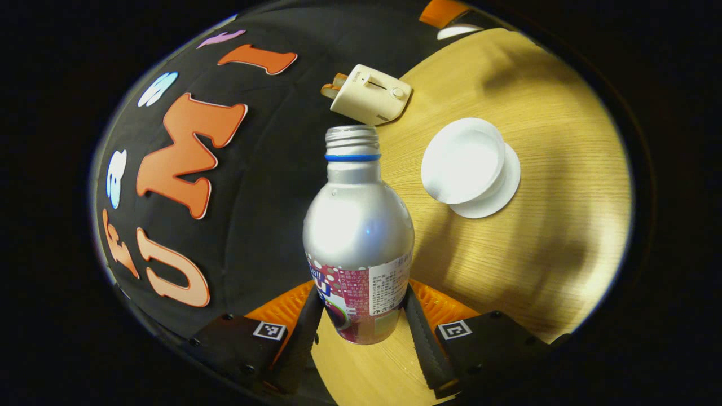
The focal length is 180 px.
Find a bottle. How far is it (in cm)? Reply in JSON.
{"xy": [357, 221], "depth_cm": 7.9}
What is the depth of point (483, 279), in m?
0.118
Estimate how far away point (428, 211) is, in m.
0.219
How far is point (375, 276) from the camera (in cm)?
8.3
